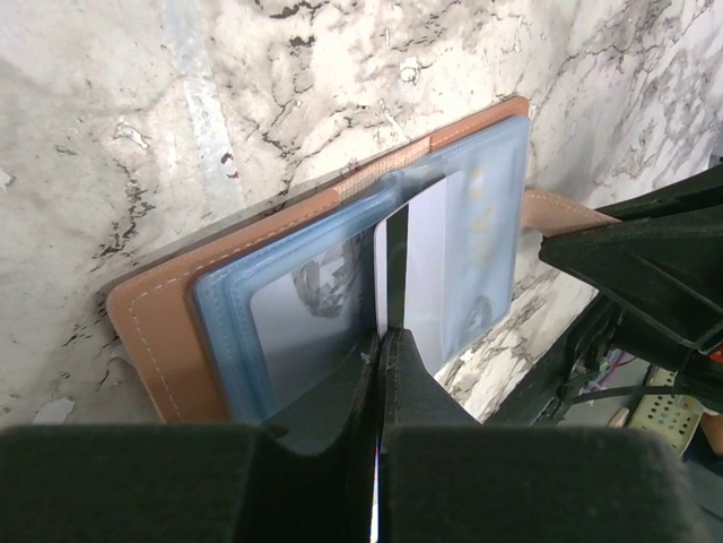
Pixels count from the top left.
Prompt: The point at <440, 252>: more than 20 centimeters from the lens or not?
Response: nope

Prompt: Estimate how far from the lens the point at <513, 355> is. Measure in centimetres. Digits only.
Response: 28.8

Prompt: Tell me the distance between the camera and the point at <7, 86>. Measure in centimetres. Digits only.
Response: 7.9

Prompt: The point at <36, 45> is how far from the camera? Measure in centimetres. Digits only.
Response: 8.0

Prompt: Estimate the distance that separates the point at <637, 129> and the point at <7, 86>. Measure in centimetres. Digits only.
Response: 33.1

